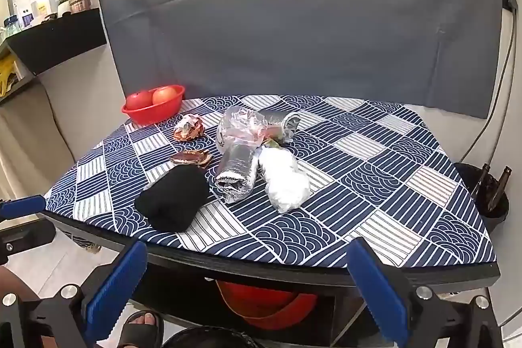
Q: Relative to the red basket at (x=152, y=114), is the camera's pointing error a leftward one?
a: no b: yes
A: a: no
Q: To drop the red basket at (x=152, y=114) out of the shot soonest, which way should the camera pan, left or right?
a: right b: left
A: a: right
